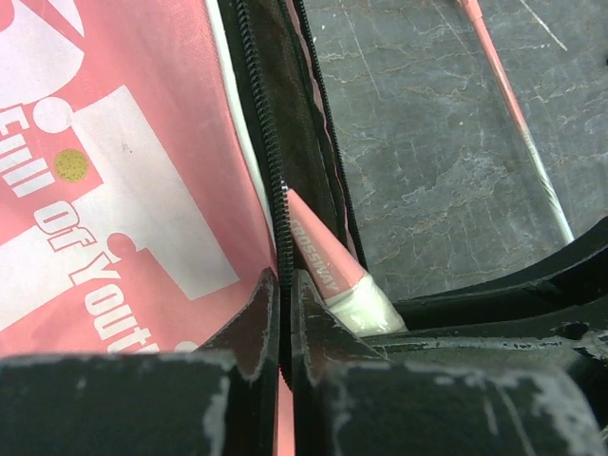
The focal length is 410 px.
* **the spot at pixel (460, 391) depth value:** 3.2 cm
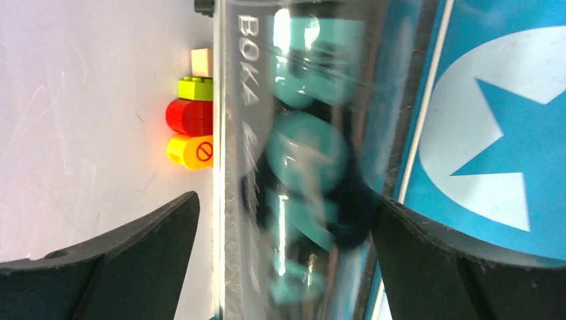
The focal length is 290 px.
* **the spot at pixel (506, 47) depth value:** 12.8 cm
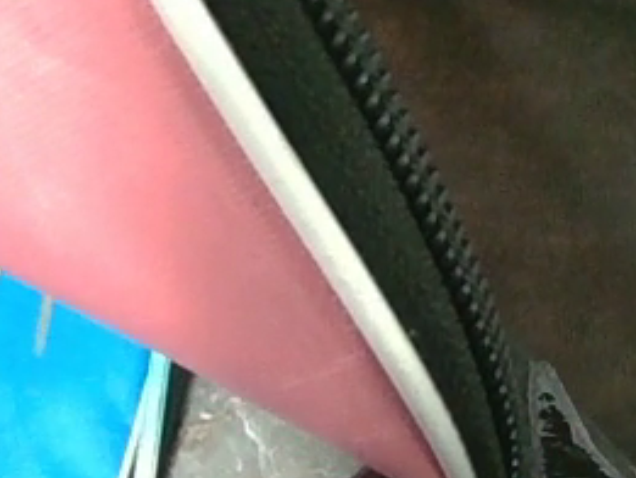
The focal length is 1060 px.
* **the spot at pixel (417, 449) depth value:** 8.9 cm
